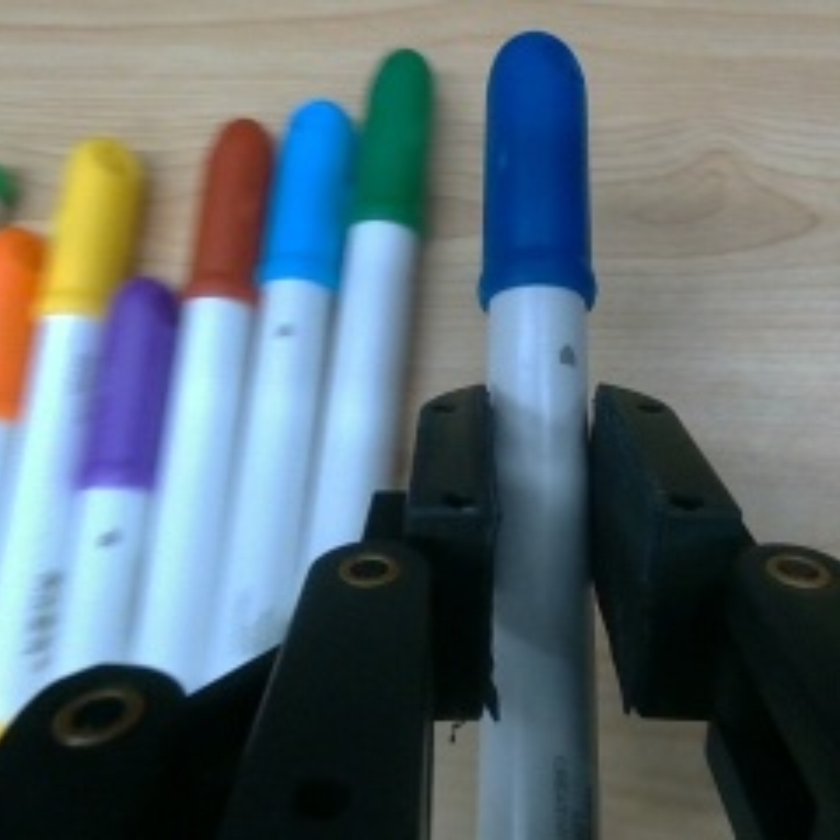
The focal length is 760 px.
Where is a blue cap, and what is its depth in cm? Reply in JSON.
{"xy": [533, 239], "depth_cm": 11.3}
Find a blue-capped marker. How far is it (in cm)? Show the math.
Position in the image: (309, 197)
Opposite edges: (251, 385), (320, 394)
Apparent span = √((320 − 251)² + (394 − 385)²) = 70 px
Actual span ≈ 1.4 cm
Distance from the camera = focal length × actual span / apparent span = 760 × 1.4 / 70 = 15.2 cm
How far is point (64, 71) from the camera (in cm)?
20.1
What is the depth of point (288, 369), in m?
0.149
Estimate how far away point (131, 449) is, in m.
0.148
